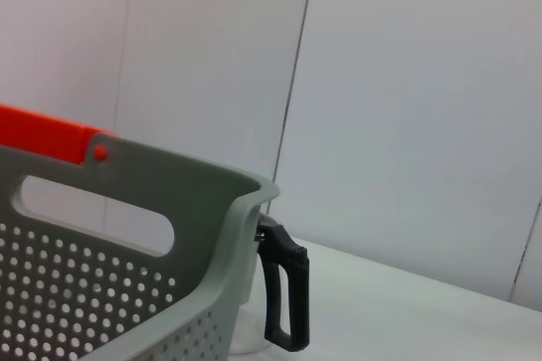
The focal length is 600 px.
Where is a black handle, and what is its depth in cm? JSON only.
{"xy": [276, 248], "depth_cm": 50.3}
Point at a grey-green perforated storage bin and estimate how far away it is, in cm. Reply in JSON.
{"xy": [74, 317], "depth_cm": 38.0}
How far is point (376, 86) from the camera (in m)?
0.862
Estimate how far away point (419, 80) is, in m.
0.844
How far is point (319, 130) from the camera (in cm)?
90.0
